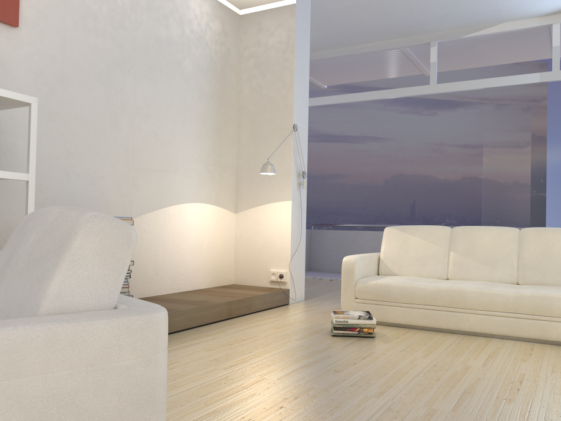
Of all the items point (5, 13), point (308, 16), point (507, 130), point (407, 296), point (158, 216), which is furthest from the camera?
point (507, 130)

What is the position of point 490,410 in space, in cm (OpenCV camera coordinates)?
(96, 91, 236)

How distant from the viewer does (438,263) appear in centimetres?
472

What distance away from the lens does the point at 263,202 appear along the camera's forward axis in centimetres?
566

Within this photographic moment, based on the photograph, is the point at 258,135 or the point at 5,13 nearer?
the point at 5,13

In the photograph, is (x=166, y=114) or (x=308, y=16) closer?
(x=166, y=114)

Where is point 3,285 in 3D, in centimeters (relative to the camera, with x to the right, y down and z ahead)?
(-83, 22, 157)

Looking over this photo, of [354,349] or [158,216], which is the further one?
[158,216]

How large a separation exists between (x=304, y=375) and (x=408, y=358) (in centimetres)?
81

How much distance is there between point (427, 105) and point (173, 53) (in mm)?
9053

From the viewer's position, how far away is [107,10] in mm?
4236

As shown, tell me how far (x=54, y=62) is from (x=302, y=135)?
2.68 metres

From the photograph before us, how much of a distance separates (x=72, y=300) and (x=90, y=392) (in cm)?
25

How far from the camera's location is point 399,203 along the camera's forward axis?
12487 millimetres

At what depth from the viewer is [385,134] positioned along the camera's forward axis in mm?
12463

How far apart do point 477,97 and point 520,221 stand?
7.54 m

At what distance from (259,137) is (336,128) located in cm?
680

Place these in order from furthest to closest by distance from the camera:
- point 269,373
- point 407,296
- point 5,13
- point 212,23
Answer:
point 212,23 → point 407,296 → point 5,13 → point 269,373

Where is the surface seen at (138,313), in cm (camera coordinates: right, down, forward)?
(-37, 27, 136)

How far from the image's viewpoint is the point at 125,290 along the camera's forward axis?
12.5 ft

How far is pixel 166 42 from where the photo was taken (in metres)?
4.85

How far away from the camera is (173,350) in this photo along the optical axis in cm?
336

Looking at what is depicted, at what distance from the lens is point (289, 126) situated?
18.2 feet
